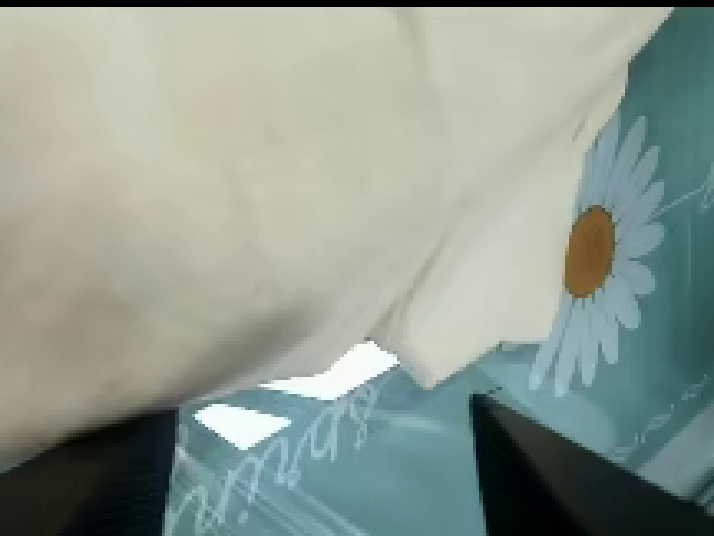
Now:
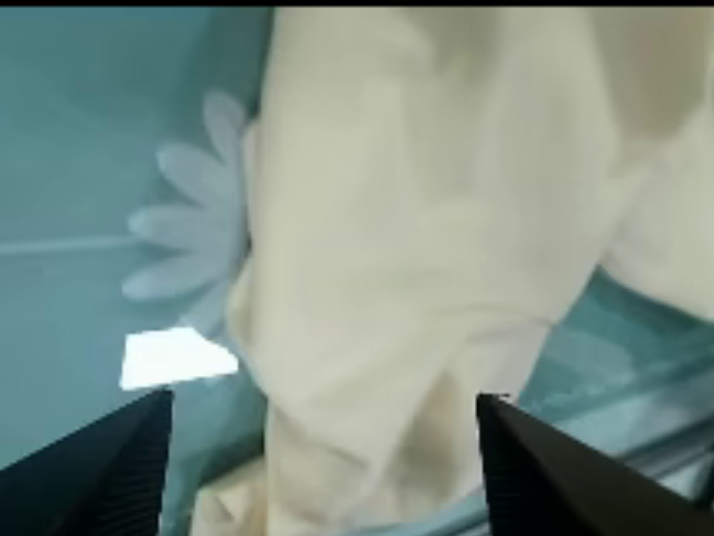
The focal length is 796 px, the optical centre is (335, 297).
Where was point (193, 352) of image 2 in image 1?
out of view
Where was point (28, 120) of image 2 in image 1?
out of view
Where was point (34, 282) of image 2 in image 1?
out of view
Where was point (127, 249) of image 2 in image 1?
out of view
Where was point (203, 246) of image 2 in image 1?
out of view
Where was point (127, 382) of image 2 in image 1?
out of view
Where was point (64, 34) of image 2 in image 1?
out of view
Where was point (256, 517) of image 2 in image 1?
out of view
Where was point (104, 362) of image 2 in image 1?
out of view
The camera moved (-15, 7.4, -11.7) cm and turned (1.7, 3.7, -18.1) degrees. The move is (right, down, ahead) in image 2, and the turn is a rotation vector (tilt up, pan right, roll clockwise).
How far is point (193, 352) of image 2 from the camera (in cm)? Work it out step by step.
Same point in image 1: out of view, so can't triangulate
Estimated depth ≈ 25.3 cm
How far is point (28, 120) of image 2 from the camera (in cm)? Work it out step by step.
Same point in image 1: out of view, so can't triangulate
Estimated depth ≈ 19.5 cm
